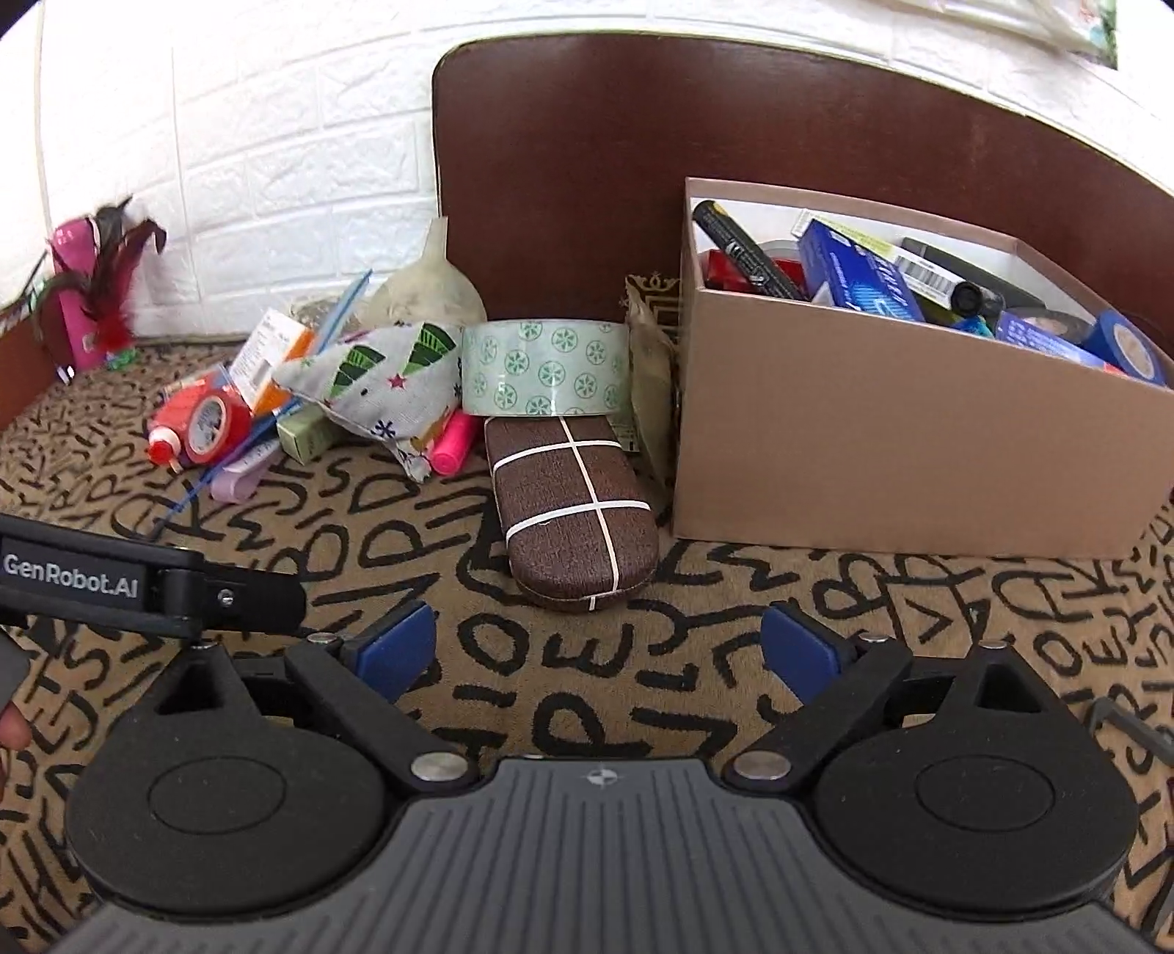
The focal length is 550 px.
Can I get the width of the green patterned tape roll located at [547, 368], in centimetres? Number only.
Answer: 4.6
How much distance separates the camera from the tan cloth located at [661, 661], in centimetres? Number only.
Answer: 19.9
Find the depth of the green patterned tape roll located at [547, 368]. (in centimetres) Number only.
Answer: 25.6
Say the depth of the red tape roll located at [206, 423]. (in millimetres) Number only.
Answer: 283
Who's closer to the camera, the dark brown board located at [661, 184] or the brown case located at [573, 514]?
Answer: brown case
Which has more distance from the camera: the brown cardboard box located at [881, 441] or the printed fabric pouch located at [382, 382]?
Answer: printed fabric pouch
